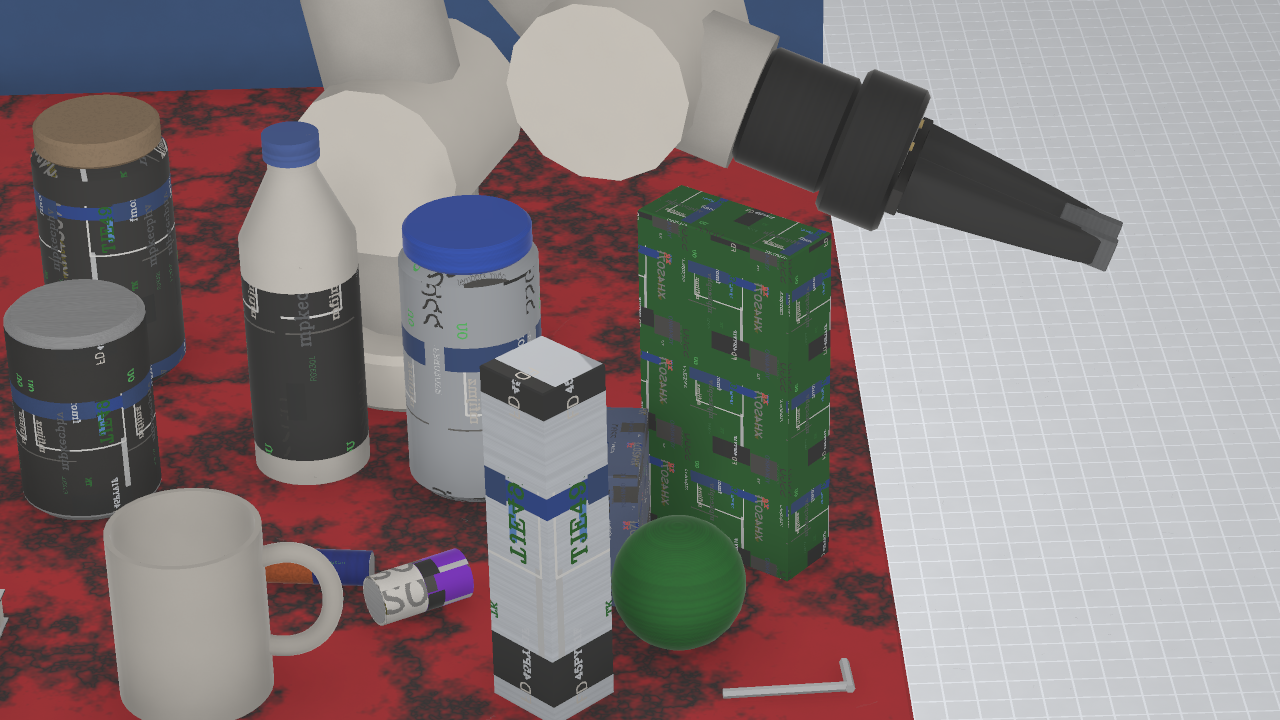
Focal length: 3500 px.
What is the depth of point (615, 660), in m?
1.731
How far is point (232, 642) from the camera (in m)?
1.672
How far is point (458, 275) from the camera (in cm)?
180.2
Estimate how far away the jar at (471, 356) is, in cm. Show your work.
Physical span ≈ 16.2 cm
Edges: (466, 195), (477, 501)
Span in the image = √((477 - 466)² + (501 - 195)²) = 306 px
Depth = focal length × physical span / span in the image = 3500 × 16.2 / 306 = 185.3 cm
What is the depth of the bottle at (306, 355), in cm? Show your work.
Physical span ≈ 20.0 cm
Edges: (288, 121), (316, 484)
Span in the image = √((316 - 288)² + (484 - 121)²) = 364 px
Depth = focal length × physical span / span in the image = 3500 × 20.0 / 364 = 192.3 cm
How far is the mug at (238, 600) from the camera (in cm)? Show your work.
Physical span ≈ 11.0 cm
Edges: (112, 614), (342, 589)
Span in the image = √((342 - 112)² + (614 - 589)²) = 231 px
Depth = focal length × physical span / span in the image = 3500 × 11.0 / 231 = 166.7 cm
